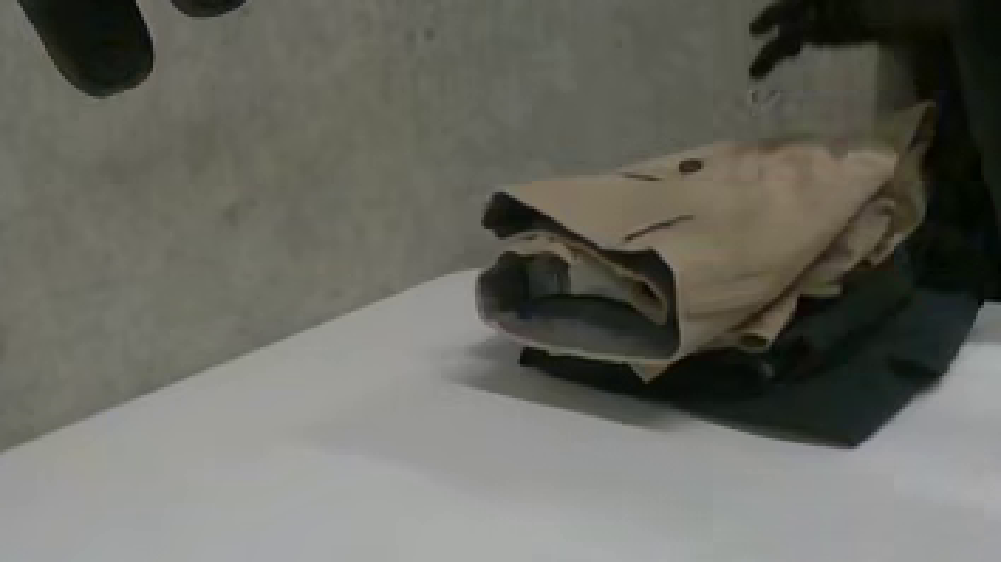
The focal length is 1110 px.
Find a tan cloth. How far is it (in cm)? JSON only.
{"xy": [660, 261], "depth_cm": 60.8}
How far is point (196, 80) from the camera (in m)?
0.793
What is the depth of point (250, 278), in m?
0.847
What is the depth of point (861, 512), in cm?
48.8
